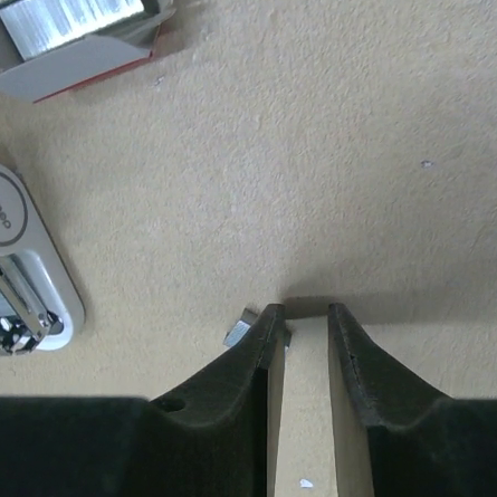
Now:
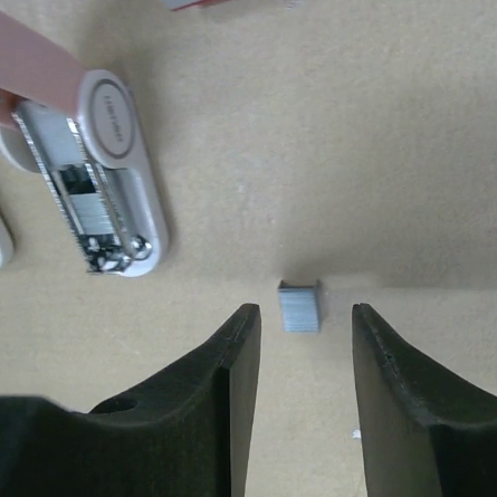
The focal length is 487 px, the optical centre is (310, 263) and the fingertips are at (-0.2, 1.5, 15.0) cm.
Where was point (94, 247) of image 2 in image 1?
[6, 326]
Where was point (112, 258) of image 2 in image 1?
[23, 337]
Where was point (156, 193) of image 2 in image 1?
[63, 268]
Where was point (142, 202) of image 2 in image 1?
[46, 280]
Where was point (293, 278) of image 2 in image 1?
[212, 339]
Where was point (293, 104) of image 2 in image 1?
[176, 176]
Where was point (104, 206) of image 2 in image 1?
[0, 291]
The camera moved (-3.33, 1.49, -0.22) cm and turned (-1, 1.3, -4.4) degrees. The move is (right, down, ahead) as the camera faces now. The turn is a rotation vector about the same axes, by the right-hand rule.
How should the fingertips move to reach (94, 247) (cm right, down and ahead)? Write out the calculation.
In image 1: (6, 326)
Lens distortion: small
With the camera's turn undone = (6, 326) rotated by (1, -1.3, 4.4) degrees = (-13, 294)
Disparity in x = -13 − 94 = -107 px
Pixels from centre = -13 − 310 = -323 px
Depth = (focal length × move right − pixels from centre × move ahead) ÷ disparity = (487 × (-3.33) − (-323) × (-0.22)) ÷ (-107) = (-1621.71 − 71.06) ÷ (-107) = -1692.77 ÷ (-107) = 15.8 cm
Right of the camera = (x − centre x) × depth ÷ focal length = (94 − 310) × 15.8 ÷ 487 = -7.0 cm
Down from the camera = (y − centre y) × depth ÷ focal length = (247 − 263) × 15.8 ÷ 487 = -0.5 cm
Offset = (right, down, depth) − fingertips = (-7.0, -0.5, 15.8) − (-0.2, 1.5, 15.0) = (-6.8, -2.0, 0.8) cm
Would closing now pinch that exact spot? no
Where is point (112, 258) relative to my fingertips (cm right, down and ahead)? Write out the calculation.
In image 1: (23, 337)
Lens distortion: small
With the camera's turn undone = (23, 337) rotated by (1, -1.3, 4.4) degrees = (4, 306)
Disparity in x = 4 − 112 = -108 px
Pixels from centre = 4 − 310 = -306 px
Depth = (focal length × move right − pixels from centre × move ahead) ÷ disparity = (487 × (-3.33) − (-306) × (-0.22)) ÷ (-108) = (-1621.71 − 67.32) ÷ (-108) = -1689.03 ÷ (-108) = 15.6 cm
Right of the camera = (x − centre x) × depth ÷ focal length = (112 − 310) × 15.6 ÷ 487 = -6.3 cm
Down from the camera = (y − centre y) × depth ÷ focal length = (258 − 263) × 15.6 ÷ 487 = -0.2 cm
Offset = (right, down, depth) − fingertips = (-6.3, -0.2, 15.6) − (-0.2, 1.5, 15.0) = (-6.1, -1.7, 0.6) cm
Would closing now pinch that exact spot? no
